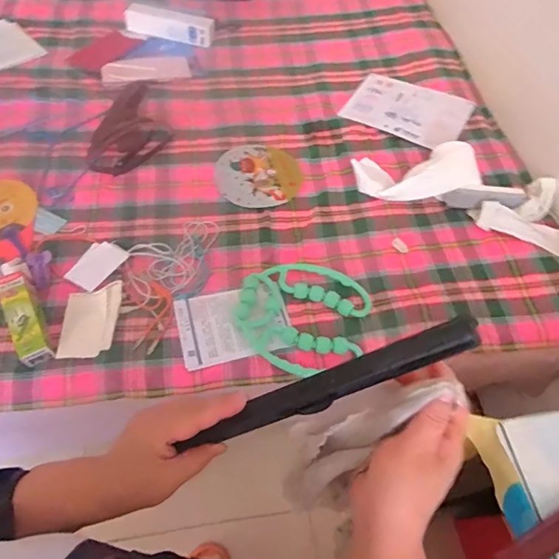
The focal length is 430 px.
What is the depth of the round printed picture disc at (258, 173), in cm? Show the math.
Edge pixels: (214, 177), (303, 177)
Real span ~ 22.0 cm
Span in pixels = 303 - 214 = 89 px
Depth = focal length * real span / span in pixels = 430 * 22.0 / 89 = 106.3 cm
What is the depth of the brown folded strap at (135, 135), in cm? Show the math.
Edge pixels: (146, 83), (90, 169)
Real span ~ 26.3 cm
Span in pixels = sqrt((146 - 90)**2 + (169 - 83)**2) = 103 px
Depth = focal length * real span / span in pixels = 430 * 26.3 / 103 = 109.8 cm
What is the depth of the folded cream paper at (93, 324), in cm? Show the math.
Edge pixels: (120, 280), (56, 358)
Real span ~ 19.1 cm
Span in pixels = sqrt((120 - 56)**2 + (358 - 280)**2) = 101 px
Depth = focal length * real span / span in pixels = 430 * 19.1 / 101 = 81.3 cm
